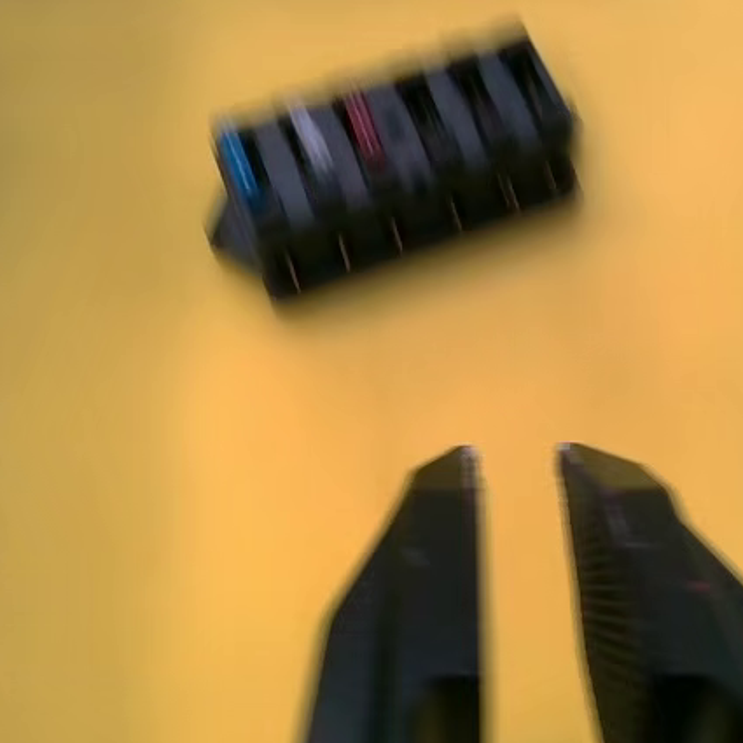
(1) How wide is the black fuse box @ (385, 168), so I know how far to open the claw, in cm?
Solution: Around 4.3 cm
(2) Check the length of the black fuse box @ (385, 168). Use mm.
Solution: Around 99 mm
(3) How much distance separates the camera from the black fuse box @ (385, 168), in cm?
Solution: Around 16.8 cm
